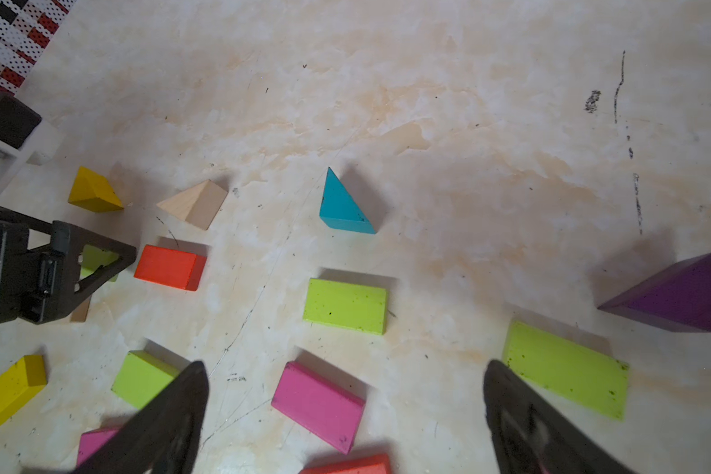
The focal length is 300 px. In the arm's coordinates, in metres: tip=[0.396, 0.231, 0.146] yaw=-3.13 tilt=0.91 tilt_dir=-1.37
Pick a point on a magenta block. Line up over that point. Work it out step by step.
Magenta block: at (318, 404)
Spot straight below the gripper: (384, 367)
Offset right in the picture ≈ -0.043 m
Offset up in the picture ≈ -0.021 m
Picture right, in the arm's axes = (cos(yaw), sin(yaw)) = (cos(-3.13), sin(-3.13)) = (-1.000, -0.012)
Picture up, in the arm's axes = (-sin(yaw), cos(yaw)) = (0.012, -1.000)
Move = offset right × picture right + offset up × picture up = -0.043 × (-1.000, -0.012) + (-0.021) × (0.012, -1.000) = (0.043, 0.022) m
Goal = tip + move = (0.396, 0.231) + (0.043, 0.022) = (0.439, 0.253) m
Length of the move = √(0.043² + 0.022²) = 0.048 m
Lined up before moving (within 0.02 m)? 0.048 ≥ 0.02, so no
